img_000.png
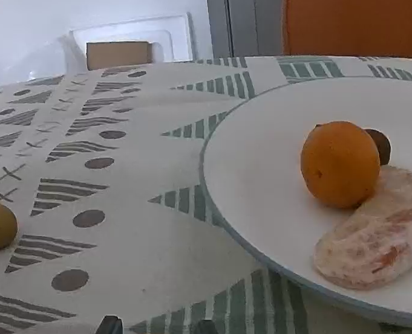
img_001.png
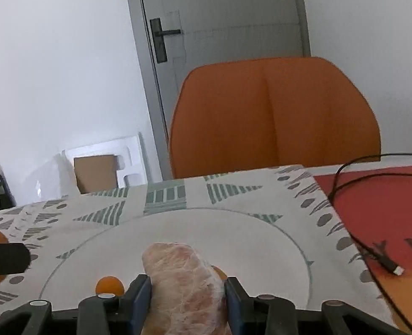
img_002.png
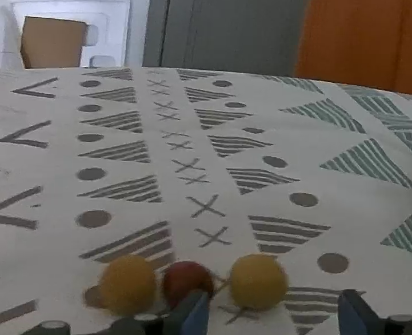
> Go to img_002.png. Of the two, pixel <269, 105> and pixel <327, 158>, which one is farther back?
pixel <269, 105>
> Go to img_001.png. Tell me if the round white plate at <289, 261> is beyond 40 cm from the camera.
No
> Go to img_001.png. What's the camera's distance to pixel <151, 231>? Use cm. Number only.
30
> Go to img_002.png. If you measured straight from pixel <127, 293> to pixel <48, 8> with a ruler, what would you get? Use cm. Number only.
154
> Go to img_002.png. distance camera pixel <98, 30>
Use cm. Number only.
154
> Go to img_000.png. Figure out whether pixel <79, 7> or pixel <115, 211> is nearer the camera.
pixel <115, 211>
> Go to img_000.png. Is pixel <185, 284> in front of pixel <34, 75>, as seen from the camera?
Yes
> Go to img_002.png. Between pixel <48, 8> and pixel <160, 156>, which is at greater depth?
pixel <48, 8>
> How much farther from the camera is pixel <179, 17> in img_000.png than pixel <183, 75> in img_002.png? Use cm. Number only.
119
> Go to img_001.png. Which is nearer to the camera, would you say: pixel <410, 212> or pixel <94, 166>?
pixel <410, 212>
